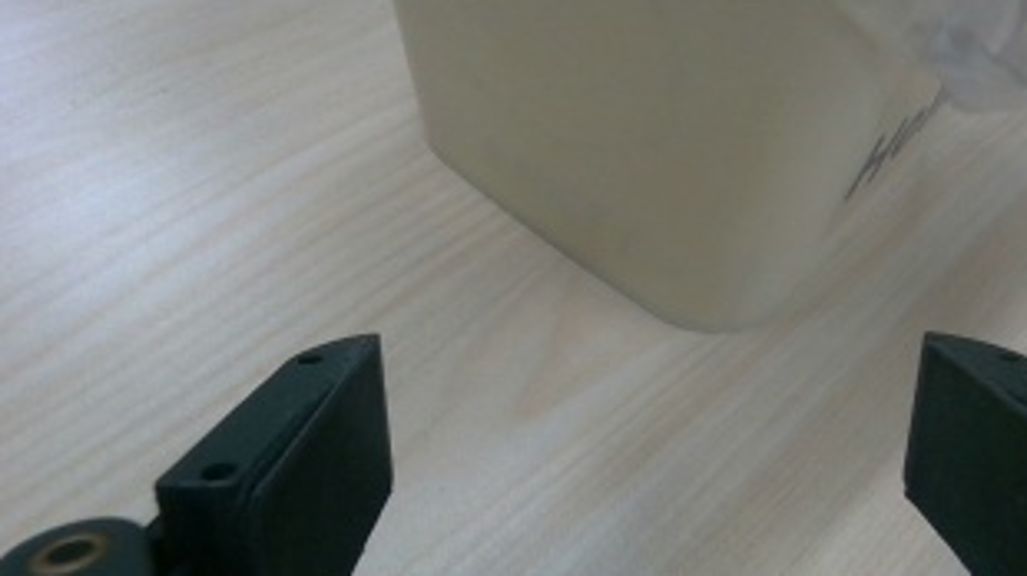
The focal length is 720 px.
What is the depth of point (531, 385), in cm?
19.4
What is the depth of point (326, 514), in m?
0.08
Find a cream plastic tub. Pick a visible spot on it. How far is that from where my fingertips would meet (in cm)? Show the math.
Where the fingertips would meet: at (657, 375), depth ~ 11.4 cm
Cream plastic tub: at (677, 87), depth ~ 14.8 cm
Forward = object depth - fingertip depth = 14.8 - 11.4 = 3.4 cm
Right of the fingertips ~ 0.7 cm
Down from the fingertips ~ -5.7 cm
Straight-line distance = sqrt(forward**2 + right**2 + down**2) = sqrt(3.4**2 + 0.7**2 + (-5.7)**2) = 6.7 cm
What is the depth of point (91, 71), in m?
0.26
